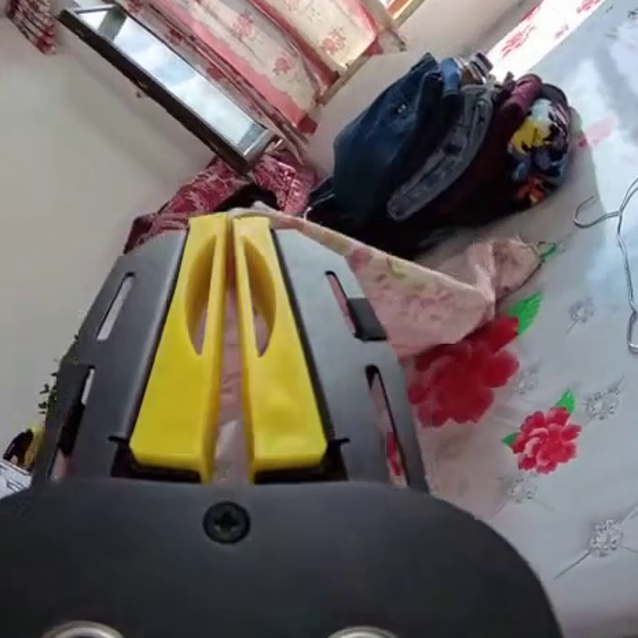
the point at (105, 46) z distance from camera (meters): 1.5
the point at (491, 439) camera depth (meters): 0.5
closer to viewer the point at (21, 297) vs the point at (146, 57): point at (21, 297)
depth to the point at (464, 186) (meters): 0.7
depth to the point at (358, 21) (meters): 1.6
